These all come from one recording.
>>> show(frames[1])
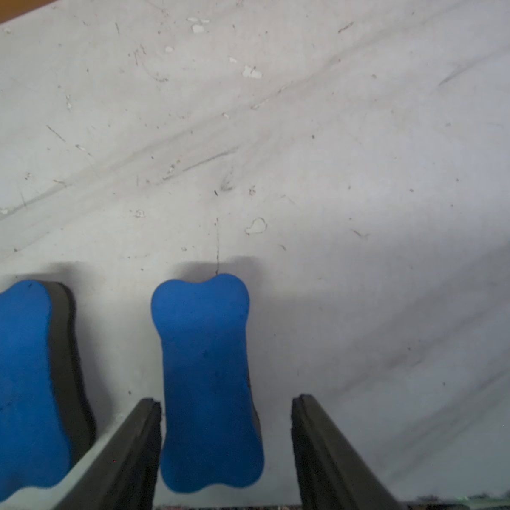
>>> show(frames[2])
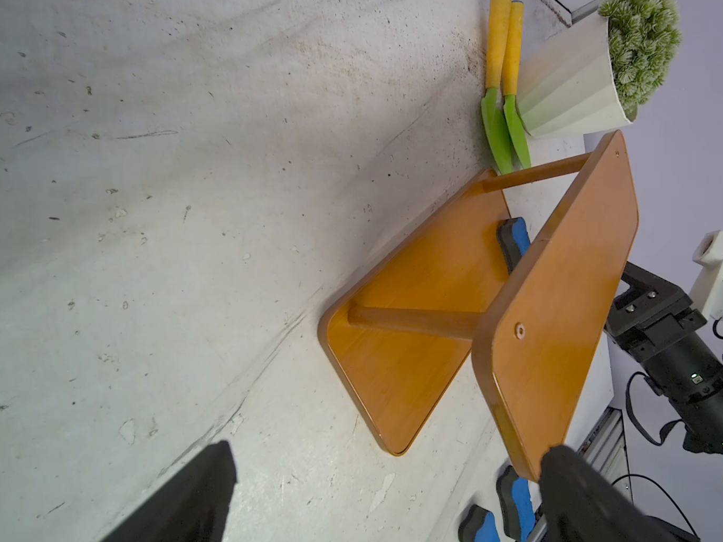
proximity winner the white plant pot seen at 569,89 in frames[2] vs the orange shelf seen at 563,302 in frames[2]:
the orange shelf
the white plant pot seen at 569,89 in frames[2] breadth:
4.4 inches
